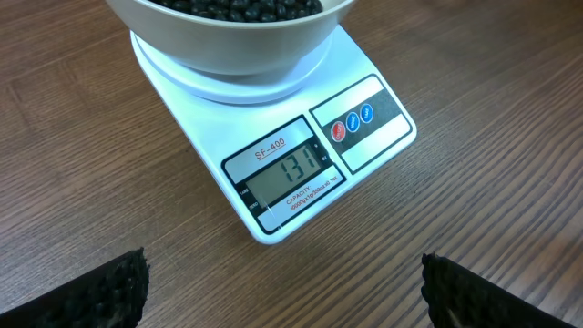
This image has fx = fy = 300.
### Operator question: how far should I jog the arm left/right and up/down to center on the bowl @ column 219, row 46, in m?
left: 0.03, up: 0.06

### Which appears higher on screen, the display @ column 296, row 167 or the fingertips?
the display @ column 296, row 167

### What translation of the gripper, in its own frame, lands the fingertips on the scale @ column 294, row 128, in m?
right: 0.00, up: 0.00, forward: 0.12

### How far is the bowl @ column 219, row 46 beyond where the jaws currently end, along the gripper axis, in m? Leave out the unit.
0.08

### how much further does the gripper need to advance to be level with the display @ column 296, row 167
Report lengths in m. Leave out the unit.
0.11

